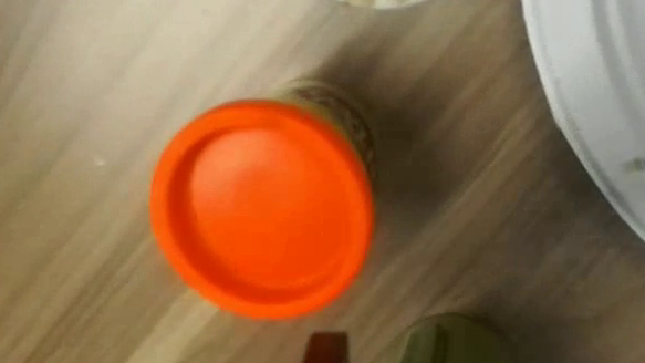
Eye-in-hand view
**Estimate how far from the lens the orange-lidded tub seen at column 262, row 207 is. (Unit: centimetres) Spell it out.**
nineteen centimetres

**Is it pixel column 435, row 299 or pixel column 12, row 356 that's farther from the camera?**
pixel column 12, row 356

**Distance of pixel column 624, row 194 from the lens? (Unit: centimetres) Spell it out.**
twenty centimetres

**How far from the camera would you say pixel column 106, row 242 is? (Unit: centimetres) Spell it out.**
twenty-six centimetres

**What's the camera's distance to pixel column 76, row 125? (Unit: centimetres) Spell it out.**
twenty-five centimetres

